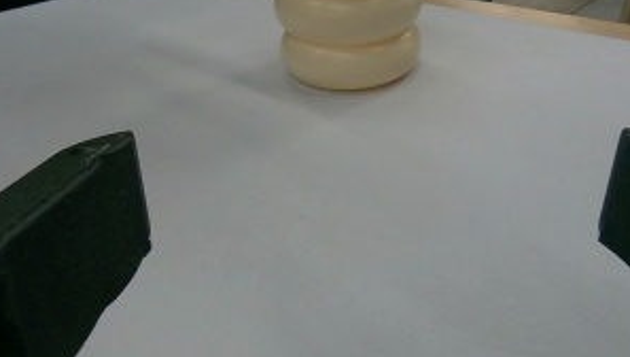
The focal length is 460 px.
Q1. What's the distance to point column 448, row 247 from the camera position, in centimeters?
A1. The depth is 19.4 cm.

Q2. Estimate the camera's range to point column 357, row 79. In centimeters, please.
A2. 30.4 cm or so.

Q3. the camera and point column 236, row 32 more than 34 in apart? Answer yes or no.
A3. no

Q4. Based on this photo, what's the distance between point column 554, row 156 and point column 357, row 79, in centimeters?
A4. Straight line: 13.1 cm.

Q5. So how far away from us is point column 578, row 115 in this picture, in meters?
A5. 0.266 m from the camera.

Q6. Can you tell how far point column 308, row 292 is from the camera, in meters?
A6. Point column 308, row 292 sits about 0.184 m away.

